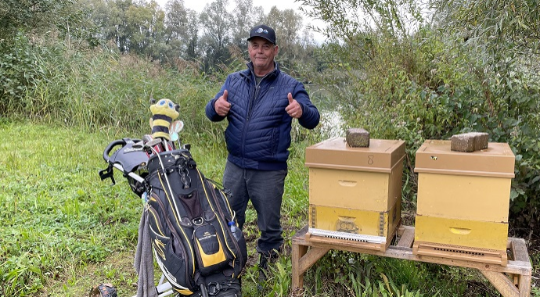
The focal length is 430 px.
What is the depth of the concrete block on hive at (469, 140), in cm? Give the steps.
Opposite edges: (450, 142), (488, 142)
Actual span ~ 20.1 cm
Apparent span = 488 - 450 = 38 px
Depth = focal length * actual span / apparent span = 430 * 20.1 / 38 = 227.4 cm
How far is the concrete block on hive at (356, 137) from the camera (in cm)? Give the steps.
Opposite edges: (345, 137), (370, 137)
Actual span ~ 14.5 cm
Apparent span = 370 - 345 = 25 px
Depth = focal length * actual span / apparent span = 430 * 14.5 / 25 = 249.4 cm
